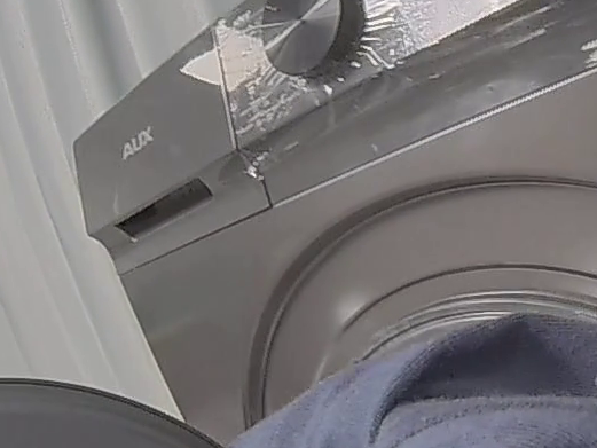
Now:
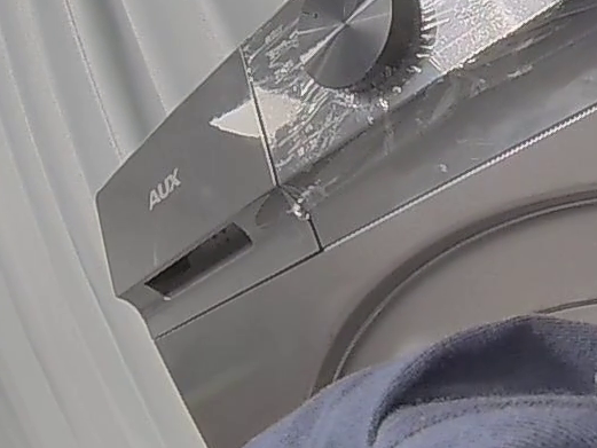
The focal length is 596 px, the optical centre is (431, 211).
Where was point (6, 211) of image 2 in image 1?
out of view
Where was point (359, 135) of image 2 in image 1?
[307, 114]
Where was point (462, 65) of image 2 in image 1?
[394, 65]
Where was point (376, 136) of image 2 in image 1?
[321, 116]
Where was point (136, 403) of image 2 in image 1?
[85, 325]
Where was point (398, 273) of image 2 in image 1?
[332, 230]
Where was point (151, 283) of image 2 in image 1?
[121, 225]
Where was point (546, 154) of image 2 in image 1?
[455, 143]
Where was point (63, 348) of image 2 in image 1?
[21, 283]
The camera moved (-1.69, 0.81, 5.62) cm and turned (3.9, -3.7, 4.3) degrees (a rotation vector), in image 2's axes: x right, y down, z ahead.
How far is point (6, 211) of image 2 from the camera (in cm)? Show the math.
Match in image 1: out of view, so can't triangulate
Depth by eye ~ 153.3 cm
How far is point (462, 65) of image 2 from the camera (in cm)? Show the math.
Match in image 1: (394, 65)
Lens distortion: small
Corrected for the turn = (394, 65) rotated by (-3.9, 3.7, -4.3) degrees = (424, 109)
Shift in y = 109 - 65 = 44 px
Pixels from centre = 109 - 211 = -102 px
Depth = (focal length * move down - pixels from centre * move ahead) / shift = (596 * 0.81 - (-102) * 5.62) / 44 = (482.76 - (-573.24)) / 44 = 1056 / 44 = 24.0 cm
